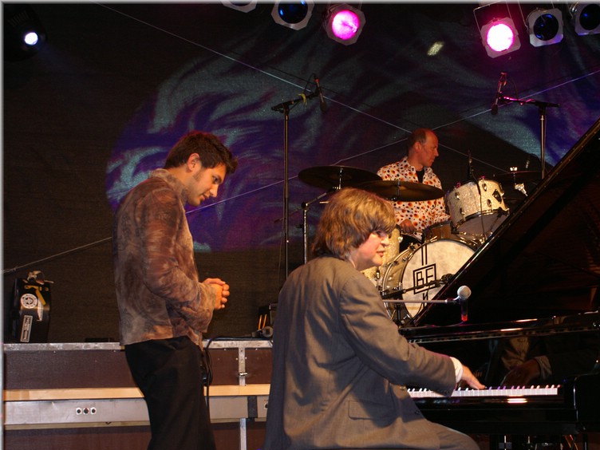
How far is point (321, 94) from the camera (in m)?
6.93
